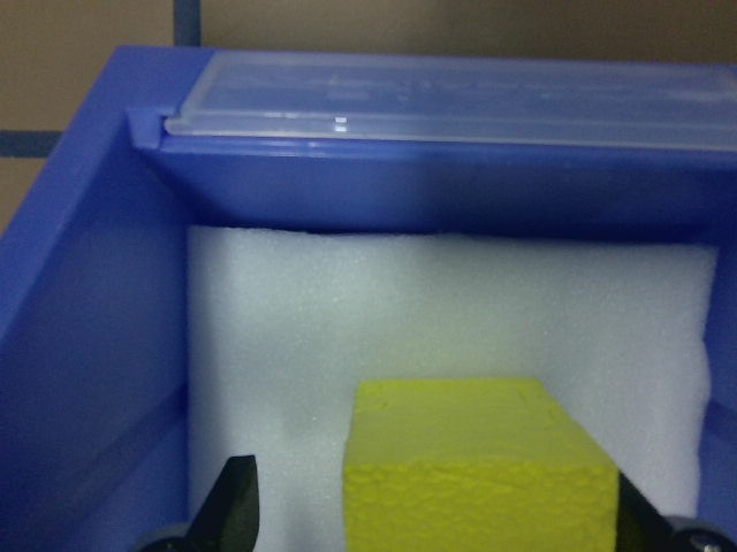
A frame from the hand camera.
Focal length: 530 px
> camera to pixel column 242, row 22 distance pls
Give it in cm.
19.7 cm
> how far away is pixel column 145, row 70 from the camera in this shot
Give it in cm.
15.0 cm
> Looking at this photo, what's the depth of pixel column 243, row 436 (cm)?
18.0 cm
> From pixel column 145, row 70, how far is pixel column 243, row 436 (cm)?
11.8 cm
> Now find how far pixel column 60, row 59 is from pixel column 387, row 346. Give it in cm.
16.3 cm
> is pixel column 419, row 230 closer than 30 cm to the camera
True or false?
true
